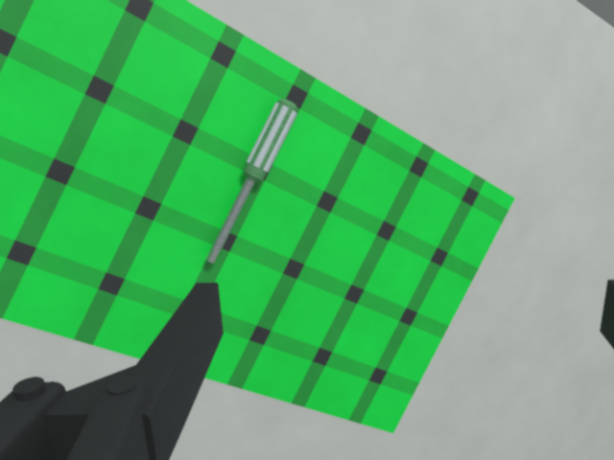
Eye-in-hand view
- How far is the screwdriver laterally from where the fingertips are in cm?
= left by 8.2
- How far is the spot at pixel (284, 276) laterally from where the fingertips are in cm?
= left by 7.0
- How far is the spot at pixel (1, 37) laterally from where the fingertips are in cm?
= left by 22.5
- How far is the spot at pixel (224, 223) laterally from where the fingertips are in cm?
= left by 10.7
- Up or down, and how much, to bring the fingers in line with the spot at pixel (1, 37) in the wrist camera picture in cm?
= up by 5.4
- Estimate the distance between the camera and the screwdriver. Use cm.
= 40.5
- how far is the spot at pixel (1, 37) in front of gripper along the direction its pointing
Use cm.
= 23.8
